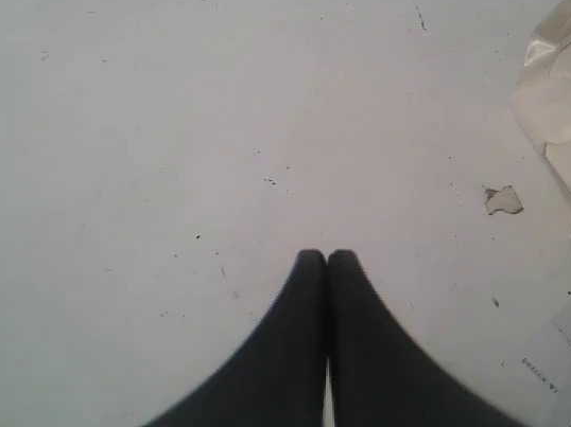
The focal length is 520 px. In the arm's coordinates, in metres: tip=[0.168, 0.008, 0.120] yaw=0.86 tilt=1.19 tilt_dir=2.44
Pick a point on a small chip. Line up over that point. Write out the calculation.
Small chip: pixel (501, 198)
Where the gripper would land: below the picture
Gap right in the picture ≈ 0.102 m
Gap up in the picture ≈ 0.138 m
Picture right, in the arm's axes = (cos(yaw), sin(yaw)) = (cos(0.86), sin(0.86)) = (0.652, 0.758)
Picture up, in the arm's axes = (-sin(yaw), cos(yaw)) = (-0.758, 0.652)
Move = gap right × picture right + gap up × picture up = 0.102 × (0.652, 0.758) + 0.138 × (-0.758, 0.652) = (-0.038, 0.167) m
Goal = tip + move = (0.168, 0.008) + (-0.038, 0.167) = (0.130, 0.175) m
Distance to move = √((-0.038)² + 0.167²) = 0.171 m
Lined up before moving (within 0.02 m)? 0.171 ≥ 0.02, so no
